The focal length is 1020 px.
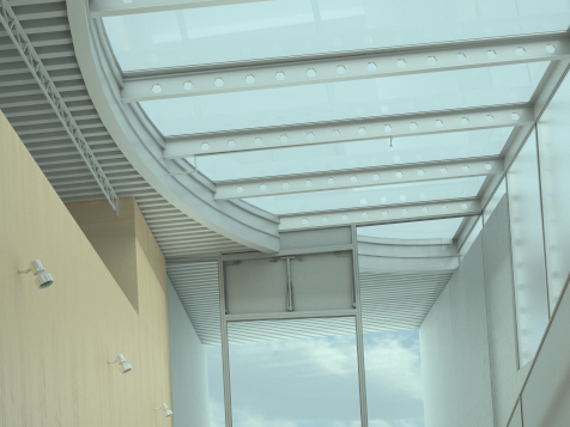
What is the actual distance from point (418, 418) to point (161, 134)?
18.3 ft

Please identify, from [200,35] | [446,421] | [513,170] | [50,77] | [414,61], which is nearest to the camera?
[50,77]

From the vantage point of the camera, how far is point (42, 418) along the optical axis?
7003 millimetres

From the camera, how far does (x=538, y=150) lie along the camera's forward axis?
12.3 m

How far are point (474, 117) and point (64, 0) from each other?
18.6 ft

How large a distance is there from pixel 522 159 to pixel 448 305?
9.75 ft

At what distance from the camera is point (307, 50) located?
10.6 metres

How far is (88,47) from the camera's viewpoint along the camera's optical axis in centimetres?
886

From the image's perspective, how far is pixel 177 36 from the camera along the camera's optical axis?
33.0 ft

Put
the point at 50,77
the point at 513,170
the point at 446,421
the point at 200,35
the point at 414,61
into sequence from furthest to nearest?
the point at 446,421, the point at 513,170, the point at 414,61, the point at 200,35, the point at 50,77

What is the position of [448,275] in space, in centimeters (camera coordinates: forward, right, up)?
(1535, 243, -90)

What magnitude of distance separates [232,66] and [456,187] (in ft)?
17.8

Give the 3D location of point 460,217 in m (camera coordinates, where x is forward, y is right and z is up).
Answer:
(15.64, 2.63, -0.06)

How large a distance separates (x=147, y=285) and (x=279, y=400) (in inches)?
114

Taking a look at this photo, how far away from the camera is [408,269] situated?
1539 cm

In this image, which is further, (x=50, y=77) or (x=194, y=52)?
(x=194, y=52)

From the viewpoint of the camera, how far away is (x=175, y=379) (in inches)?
586

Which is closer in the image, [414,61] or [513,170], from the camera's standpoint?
[414,61]

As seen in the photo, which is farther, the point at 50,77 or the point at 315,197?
the point at 315,197

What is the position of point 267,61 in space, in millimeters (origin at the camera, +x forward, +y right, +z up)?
(10696, -152, 1406)

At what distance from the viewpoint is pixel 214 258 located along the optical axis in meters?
15.4

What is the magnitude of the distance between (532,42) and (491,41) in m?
0.42

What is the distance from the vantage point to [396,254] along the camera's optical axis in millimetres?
15469
